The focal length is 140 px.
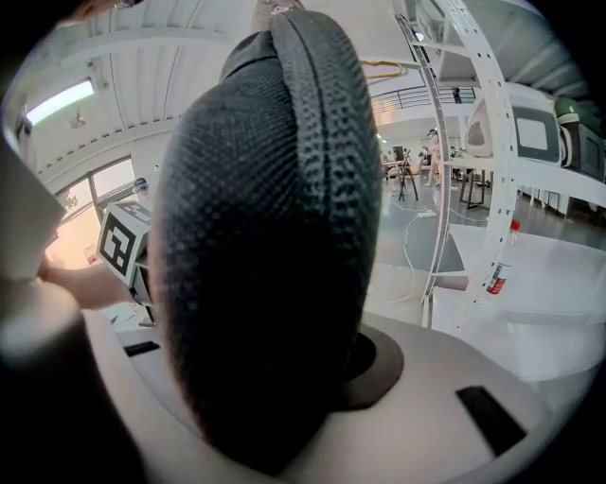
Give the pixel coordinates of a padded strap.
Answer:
(265, 285)

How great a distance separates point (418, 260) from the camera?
945 mm

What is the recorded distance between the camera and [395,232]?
4.789 feet

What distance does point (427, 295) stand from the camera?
2.719 ft

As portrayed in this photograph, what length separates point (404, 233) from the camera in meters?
1.378

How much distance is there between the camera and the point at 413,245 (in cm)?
114.4

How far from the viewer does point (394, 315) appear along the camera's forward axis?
894mm

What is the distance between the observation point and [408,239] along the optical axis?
4.099ft

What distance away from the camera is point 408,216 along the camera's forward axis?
5.697 ft
